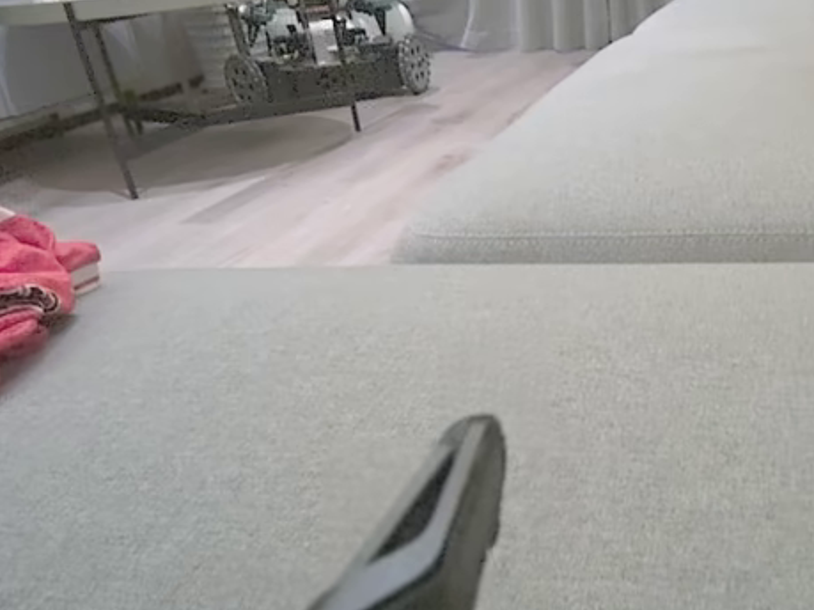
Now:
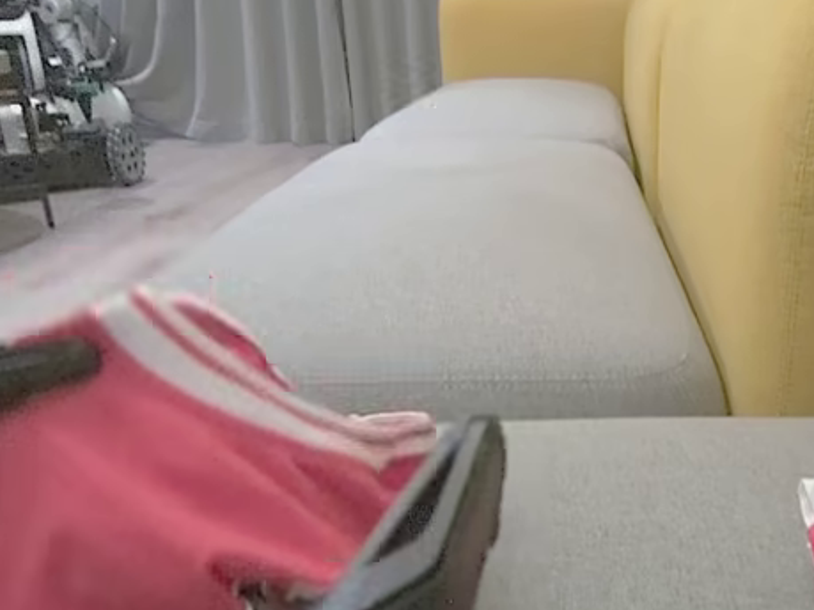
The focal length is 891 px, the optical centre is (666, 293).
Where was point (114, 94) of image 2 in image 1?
[400, 10]
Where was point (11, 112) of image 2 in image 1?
[322, 27]
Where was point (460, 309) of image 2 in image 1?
[768, 168]
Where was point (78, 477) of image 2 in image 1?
moved
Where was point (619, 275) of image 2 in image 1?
out of view
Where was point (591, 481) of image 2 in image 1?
out of view
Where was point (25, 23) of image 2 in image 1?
out of view
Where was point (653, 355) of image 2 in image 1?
out of view
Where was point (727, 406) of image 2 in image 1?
out of view
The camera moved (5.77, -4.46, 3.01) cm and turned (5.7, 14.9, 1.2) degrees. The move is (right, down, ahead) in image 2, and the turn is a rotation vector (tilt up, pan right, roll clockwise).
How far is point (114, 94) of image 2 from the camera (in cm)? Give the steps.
In image 1: (400, 10)
Lens distortion: too large to triangulate
Depth by eye ≈ 294.2 cm
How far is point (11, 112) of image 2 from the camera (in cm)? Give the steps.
In image 1: (322, 27)
Lens distortion: too large to triangulate
Depth by eye ≈ 257.9 cm
